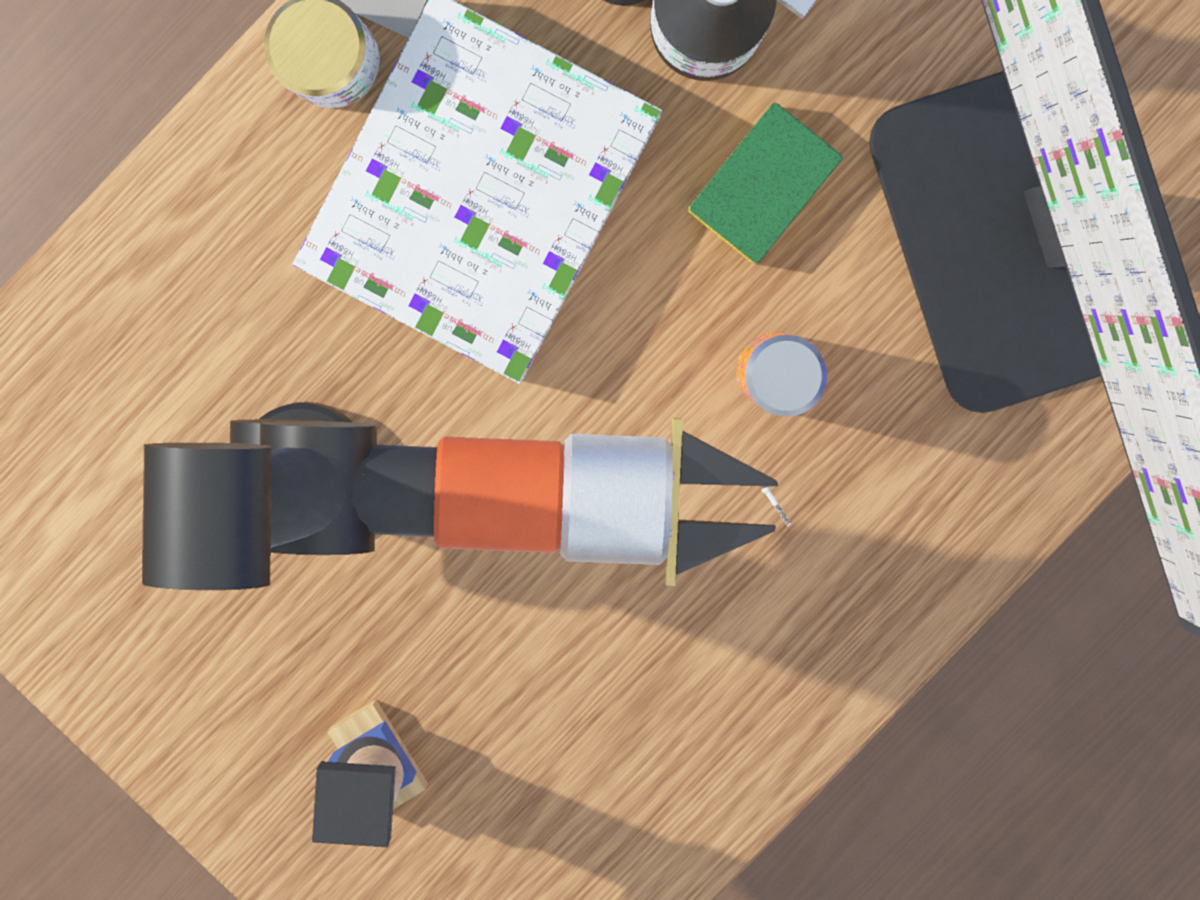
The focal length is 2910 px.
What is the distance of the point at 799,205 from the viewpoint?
6.454 ft

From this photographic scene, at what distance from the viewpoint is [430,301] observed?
1.944m

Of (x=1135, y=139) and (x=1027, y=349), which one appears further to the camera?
(x=1027, y=349)

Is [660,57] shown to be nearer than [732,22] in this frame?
No

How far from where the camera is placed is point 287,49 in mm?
1876

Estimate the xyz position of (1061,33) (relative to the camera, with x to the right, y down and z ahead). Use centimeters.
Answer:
(25.5, -23.0, 160.6)

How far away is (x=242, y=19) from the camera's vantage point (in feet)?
8.780

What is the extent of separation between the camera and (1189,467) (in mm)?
1649

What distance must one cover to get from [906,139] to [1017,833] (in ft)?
3.079

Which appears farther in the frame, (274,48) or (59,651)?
(59,651)

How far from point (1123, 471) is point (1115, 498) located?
69.6 cm

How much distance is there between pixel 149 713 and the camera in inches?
79.59

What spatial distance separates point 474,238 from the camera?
194.2cm

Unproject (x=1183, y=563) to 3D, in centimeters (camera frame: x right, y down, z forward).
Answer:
(35.6, 6.9, 177.5)

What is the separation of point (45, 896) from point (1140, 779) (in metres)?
1.028

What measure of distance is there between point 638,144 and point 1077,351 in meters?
0.337

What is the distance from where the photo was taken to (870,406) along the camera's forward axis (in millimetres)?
2010
